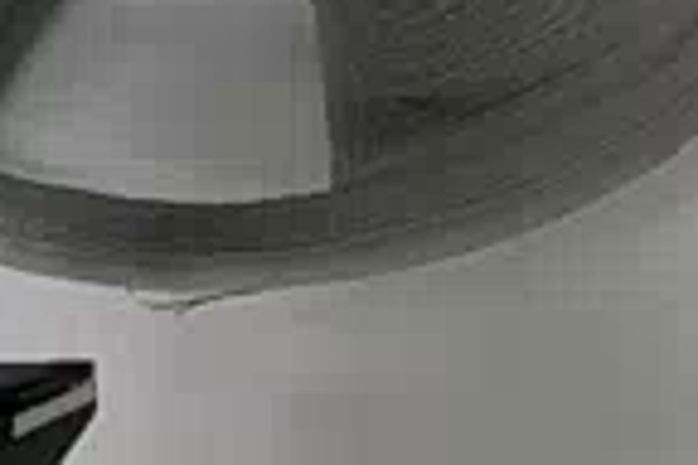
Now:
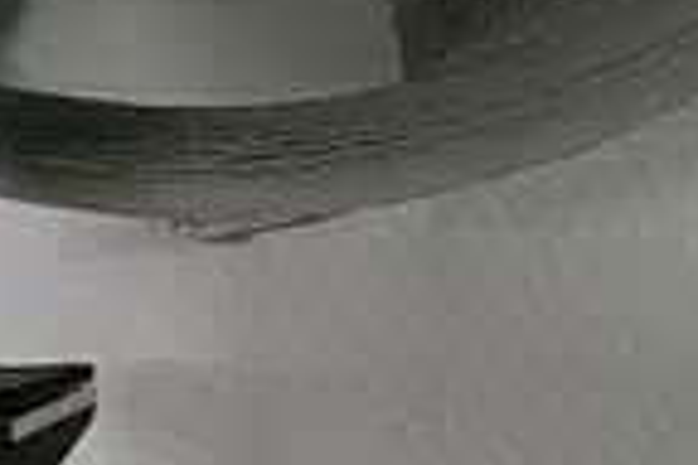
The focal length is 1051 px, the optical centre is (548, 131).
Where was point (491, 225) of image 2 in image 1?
[397, 301]
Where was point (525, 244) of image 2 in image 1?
[424, 319]
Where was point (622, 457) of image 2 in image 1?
out of view
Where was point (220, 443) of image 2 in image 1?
out of view
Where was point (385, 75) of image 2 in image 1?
[314, 173]
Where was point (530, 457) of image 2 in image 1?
out of view
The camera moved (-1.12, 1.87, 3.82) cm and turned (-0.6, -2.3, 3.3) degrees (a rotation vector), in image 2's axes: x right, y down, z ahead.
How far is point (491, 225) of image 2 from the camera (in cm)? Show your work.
Same point in image 1: (397, 301)
Lens distortion: small
Without the rotation = (397, 301) rotated by (0.6, 2.3, -3.3) degrees = (450, 296)
Parallax in y = 296 - 225 = 71 px
Pixels from centre = 296 - 131 = 165 px
Depth = (focal length · move down - pixels from centre · move ahead) / parallax = (1051 · 1.87 - 165 · 3.82) / 71 = (1965.37 - 630.3) / 71 = 1335.07 / 71 = 18.8 cm
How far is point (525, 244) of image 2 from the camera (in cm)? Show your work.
Same point in image 1: (424, 319)
Lens distortion: small
Without the rotation = (424, 319) rotated by (0.6, 2.3, -3.3) degrees = (477, 313)
Parallax in y = 313 - 244 = 69 px
Pixels from centre = 313 - 131 = 182 px
Depth = (focal length · move down - pixels from centre · move ahead) / parallax = (1051 · 1.87 - 182 · 3.82) / 69 = (1965.37 - 695.24) / 69 = 1270.13 / 69 = 18.4 cm
